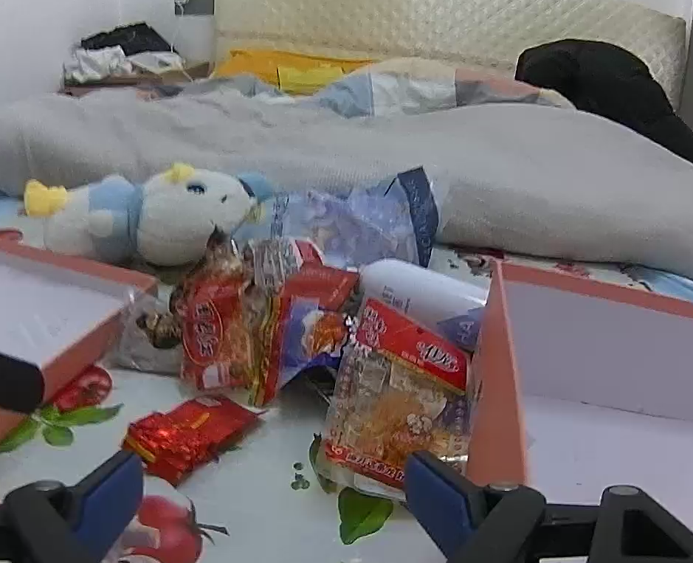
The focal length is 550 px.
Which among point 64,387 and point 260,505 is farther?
point 64,387

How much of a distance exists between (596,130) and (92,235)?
2.829 ft

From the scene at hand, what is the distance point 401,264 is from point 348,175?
20.8 cm

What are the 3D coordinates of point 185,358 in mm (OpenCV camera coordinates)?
(-126, 60, 415)

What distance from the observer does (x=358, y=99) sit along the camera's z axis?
1.093 m

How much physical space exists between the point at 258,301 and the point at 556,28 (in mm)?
1862

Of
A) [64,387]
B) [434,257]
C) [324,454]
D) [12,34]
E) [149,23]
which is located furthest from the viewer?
[149,23]

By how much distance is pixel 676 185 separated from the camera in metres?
0.797

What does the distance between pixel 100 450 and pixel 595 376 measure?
40.3 centimetres

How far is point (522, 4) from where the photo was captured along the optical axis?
1.764m

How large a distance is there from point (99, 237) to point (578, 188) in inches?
25.30

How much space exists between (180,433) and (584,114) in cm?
93.8

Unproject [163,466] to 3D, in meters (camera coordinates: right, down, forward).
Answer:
(-0.118, 0.120, 0.327)

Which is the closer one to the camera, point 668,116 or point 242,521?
point 242,521

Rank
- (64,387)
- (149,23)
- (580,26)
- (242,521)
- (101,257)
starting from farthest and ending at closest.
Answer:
(149,23) → (580,26) → (101,257) → (64,387) → (242,521)

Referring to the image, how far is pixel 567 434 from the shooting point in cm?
41.5

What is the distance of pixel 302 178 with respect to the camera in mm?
690

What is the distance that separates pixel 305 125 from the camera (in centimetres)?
91.6

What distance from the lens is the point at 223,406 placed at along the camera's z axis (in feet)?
1.296

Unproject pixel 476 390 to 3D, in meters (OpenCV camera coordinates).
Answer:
(0.098, 0.079, 0.395)

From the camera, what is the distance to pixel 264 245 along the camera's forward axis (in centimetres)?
52.4

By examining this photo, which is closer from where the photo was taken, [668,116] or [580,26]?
[668,116]

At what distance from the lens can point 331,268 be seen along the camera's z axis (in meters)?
0.536
